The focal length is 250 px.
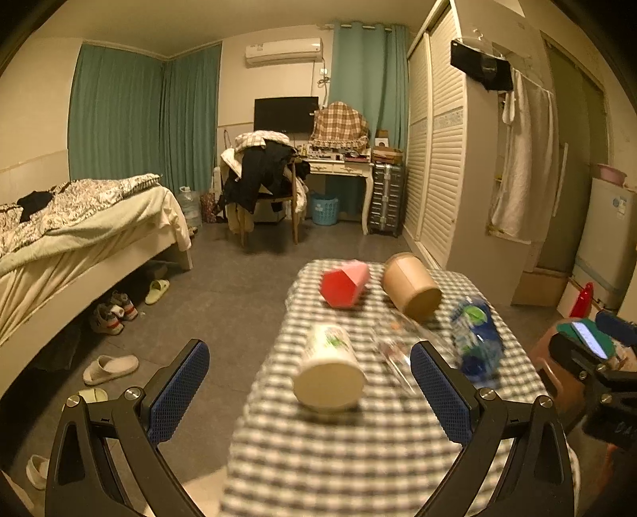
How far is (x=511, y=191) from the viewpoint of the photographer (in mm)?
921

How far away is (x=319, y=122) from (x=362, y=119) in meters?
0.45

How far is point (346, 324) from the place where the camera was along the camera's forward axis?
36.0 cm

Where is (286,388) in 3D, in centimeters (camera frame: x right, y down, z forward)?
(-2.6, 12.9, 25.0)

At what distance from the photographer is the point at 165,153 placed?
278.3 centimetres

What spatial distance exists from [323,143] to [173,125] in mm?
2240

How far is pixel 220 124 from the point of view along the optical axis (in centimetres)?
253.1

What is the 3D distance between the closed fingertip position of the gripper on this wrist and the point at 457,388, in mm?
81

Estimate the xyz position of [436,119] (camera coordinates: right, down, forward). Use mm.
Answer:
(965, -1162, 1418)

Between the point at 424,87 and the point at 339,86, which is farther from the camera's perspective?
the point at 339,86

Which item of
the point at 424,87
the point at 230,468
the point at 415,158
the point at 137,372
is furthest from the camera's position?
the point at 415,158

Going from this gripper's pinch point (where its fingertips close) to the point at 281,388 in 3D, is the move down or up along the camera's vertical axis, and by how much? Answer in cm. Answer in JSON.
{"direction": "down", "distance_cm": 9.4}

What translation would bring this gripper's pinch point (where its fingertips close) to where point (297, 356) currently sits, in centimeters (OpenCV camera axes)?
(-1.5, 7.1, 16.8)

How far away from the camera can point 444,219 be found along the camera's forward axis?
135.8 cm

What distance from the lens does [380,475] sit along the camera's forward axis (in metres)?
0.15

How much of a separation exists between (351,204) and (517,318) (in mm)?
1993

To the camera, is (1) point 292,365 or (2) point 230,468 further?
(1) point 292,365

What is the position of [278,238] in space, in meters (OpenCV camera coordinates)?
(-0.290, -0.313, 2.212)

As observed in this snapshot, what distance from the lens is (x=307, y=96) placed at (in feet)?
7.23

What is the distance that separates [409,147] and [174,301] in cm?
250.2

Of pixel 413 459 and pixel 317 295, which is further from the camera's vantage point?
pixel 317 295

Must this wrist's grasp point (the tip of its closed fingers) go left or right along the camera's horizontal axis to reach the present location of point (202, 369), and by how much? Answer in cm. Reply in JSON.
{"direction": "left", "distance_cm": 4.9}

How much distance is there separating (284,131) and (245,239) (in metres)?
1.36

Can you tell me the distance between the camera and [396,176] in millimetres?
2064

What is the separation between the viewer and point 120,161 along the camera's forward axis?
6.845 feet

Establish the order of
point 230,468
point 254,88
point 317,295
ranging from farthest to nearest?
point 254,88 → point 317,295 → point 230,468

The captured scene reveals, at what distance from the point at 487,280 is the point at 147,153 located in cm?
390.9
